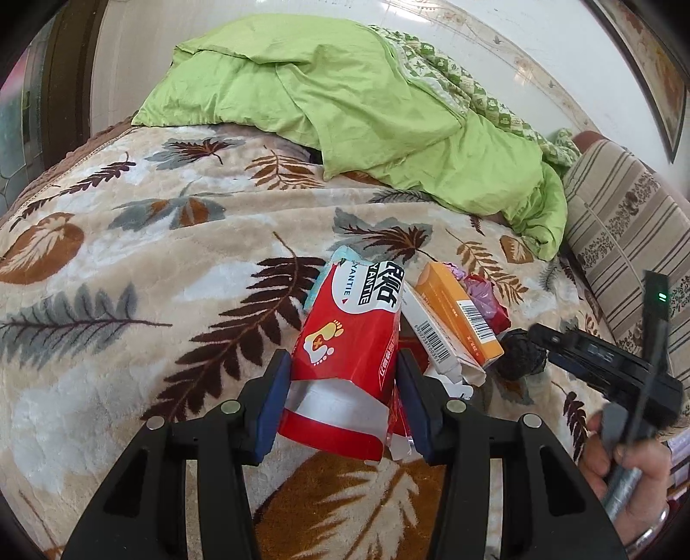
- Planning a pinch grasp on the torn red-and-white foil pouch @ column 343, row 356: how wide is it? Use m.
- Around 0.042 m across.
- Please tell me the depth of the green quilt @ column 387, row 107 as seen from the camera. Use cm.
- Approximately 38.7 cm.
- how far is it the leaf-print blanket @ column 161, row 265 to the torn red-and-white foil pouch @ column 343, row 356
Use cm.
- Approximately 16.8 cm.
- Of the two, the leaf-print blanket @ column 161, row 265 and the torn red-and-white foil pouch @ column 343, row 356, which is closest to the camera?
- The torn red-and-white foil pouch, it seems.
